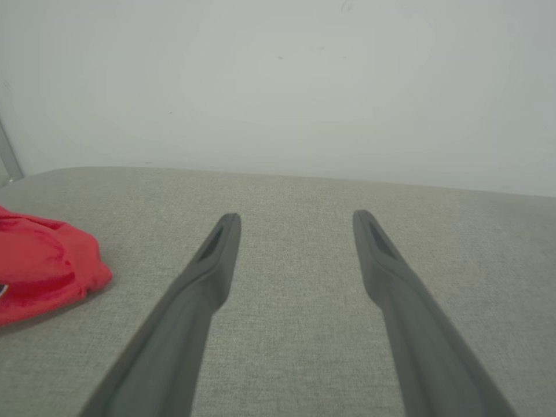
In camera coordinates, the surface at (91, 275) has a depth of 22.9 cm.
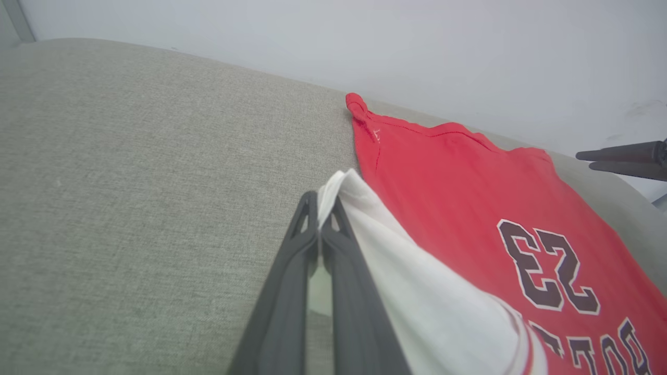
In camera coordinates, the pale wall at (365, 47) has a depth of 49.2 cm.
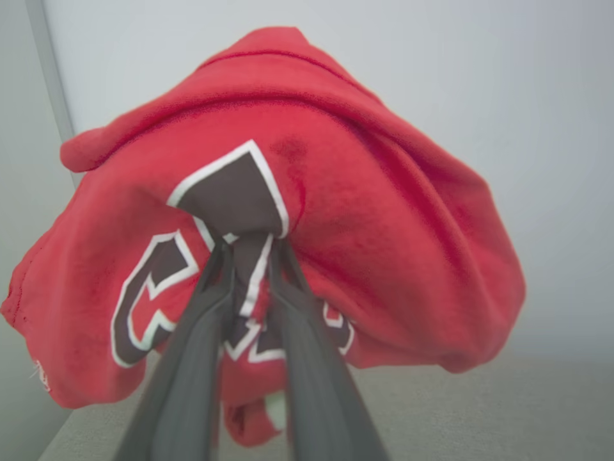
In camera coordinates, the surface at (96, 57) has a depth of 43.9 cm.
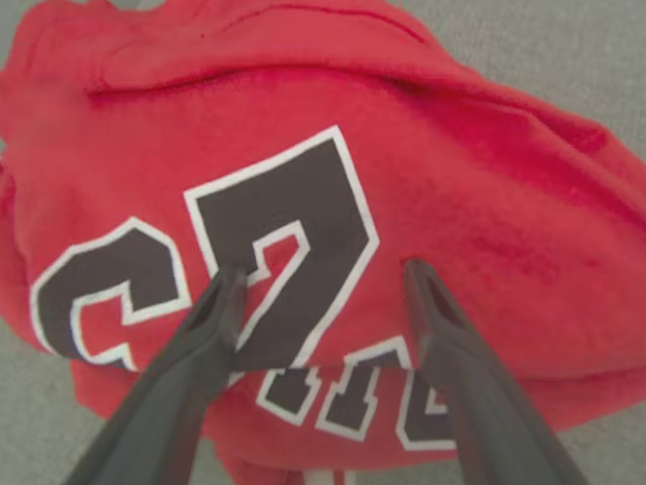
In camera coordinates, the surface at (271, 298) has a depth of 10.6 cm.
